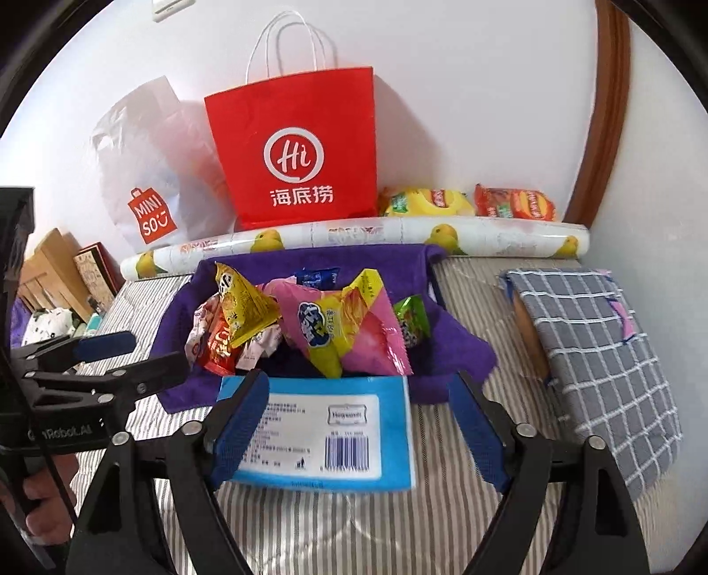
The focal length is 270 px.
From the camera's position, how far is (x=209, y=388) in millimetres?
228

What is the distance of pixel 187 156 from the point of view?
0.310 m

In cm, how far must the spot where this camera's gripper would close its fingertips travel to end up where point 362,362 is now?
8.5

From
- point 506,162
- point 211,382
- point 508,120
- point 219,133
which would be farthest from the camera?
point 506,162

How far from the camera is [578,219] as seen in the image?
45.7cm

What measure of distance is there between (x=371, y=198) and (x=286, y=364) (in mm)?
259

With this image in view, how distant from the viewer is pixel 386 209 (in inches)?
16.35

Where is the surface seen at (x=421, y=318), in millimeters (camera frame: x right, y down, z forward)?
(61, 17, 266)

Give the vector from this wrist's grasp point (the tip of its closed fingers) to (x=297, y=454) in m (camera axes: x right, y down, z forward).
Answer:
(-0.044, 0.069, 0.033)

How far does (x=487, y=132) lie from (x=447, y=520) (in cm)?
55.7

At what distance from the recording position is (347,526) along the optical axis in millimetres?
166

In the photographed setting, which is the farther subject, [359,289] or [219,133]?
[219,133]

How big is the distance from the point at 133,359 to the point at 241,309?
8.73 inches

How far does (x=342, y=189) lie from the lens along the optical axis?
366mm

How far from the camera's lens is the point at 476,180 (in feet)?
1.505

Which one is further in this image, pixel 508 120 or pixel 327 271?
pixel 508 120

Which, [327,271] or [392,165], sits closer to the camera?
[327,271]

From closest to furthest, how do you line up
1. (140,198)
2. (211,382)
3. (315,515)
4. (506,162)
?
(315,515) → (211,382) → (140,198) → (506,162)

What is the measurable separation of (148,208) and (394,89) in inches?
17.61

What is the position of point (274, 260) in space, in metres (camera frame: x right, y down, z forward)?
(-0.120, -0.057, 0.369)

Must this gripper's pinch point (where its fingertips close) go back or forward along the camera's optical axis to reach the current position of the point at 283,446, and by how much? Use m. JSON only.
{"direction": "forward", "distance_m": 0.037}

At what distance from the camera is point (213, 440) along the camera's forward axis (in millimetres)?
67

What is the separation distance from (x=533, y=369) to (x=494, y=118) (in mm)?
418

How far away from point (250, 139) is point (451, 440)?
16.74 inches

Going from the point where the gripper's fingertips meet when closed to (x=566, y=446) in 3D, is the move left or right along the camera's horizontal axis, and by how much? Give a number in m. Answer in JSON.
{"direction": "right", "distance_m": 0.068}

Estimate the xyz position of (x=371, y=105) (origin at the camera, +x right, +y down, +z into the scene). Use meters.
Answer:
(0.015, -0.246, 0.278)

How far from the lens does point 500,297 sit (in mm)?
339
